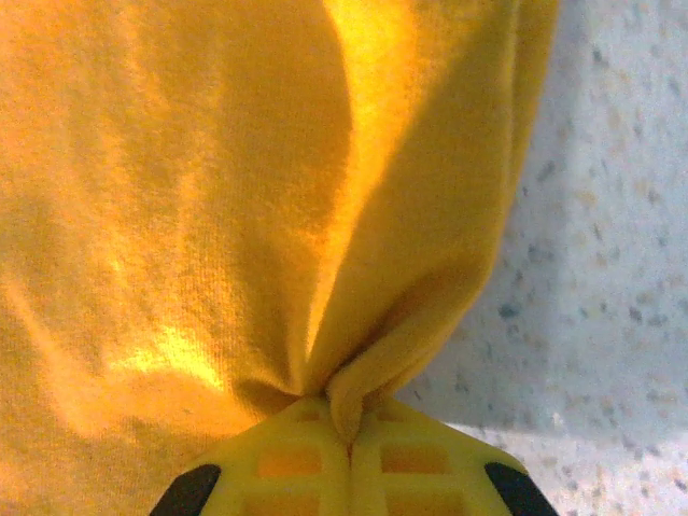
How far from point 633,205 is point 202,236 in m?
0.08

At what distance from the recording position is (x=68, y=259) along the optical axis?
3.99 inches

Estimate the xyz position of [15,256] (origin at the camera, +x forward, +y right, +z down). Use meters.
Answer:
(0.104, -0.082, 0.000)

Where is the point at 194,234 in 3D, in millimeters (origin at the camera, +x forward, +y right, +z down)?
(90, -32, -5)

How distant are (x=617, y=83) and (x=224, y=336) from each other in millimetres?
89

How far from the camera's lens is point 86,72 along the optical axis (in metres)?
0.09

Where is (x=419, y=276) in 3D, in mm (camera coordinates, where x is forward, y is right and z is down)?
(82, 15, 4)

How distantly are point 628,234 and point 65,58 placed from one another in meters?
0.12

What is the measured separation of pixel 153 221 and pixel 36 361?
55mm

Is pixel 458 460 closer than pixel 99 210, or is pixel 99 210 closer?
pixel 458 460

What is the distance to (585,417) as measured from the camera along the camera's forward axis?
0.09m

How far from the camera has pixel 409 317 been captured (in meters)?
0.08

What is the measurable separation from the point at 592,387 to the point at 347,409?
51mm

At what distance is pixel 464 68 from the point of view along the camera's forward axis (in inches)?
2.83

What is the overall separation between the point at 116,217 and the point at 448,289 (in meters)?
0.07

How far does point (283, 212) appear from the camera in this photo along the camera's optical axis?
0.09 m

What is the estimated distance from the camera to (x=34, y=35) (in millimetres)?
89

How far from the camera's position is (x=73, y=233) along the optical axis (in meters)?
0.10

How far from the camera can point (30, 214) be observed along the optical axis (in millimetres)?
101

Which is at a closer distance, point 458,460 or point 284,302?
point 458,460
